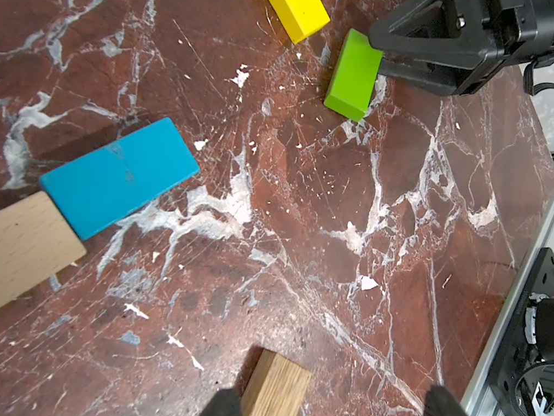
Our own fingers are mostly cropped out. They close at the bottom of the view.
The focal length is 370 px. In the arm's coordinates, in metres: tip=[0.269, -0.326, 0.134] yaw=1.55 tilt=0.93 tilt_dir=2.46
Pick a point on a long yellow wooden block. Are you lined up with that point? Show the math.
Long yellow wooden block: at (271, 403)
Going straight down, the gripper lands at: (180, 347)
Gap right in the image ≈ 0.047 m
Gap up in the image ≈ -0.029 m
Image right, in the arm's axes = (cos(yaw), sin(yaw)) = (cos(1.55), sin(1.55)) = (0.021, 1.000)
Image up, in the arm's axes = (-sin(yaw), cos(yaw)) = (-1.000, 0.021)
Move = gap right · image right + gap up · image up = 0.047 · (0.021, 1.000) + (-0.029) · (-1.000, 0.021) = (0.030, 0.046) m
Target = tip + move = (0.269, -0.326) + (0.030, 0.046) = (0.299, -0.280) m
Distance to move = √(0.030² + 0.046²) = 0.055 m
Lined up (within 0.02 m)? 0.055 ≥ 0.02, so no
